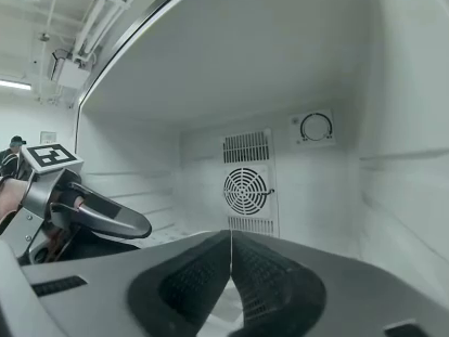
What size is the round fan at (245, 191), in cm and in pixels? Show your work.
True span: about 7.9 cm
Edge pixels: (228, 174), (261, 207)
Span in pixels = sqrt((261 - 228)^2 + (207 - 174)^2) = 47 px
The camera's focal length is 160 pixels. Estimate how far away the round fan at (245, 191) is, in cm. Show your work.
Distance = focal length * true span / span in pixels = 160 * 7.9 / 47 = 26.9 cm
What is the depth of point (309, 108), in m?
0.225
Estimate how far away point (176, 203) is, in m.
0.348
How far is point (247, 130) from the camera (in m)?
0.279
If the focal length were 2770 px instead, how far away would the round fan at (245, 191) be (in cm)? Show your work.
Distance = focal length * true span / span in pixels = 2770 * 7.9 / 47 = 465.6 cm
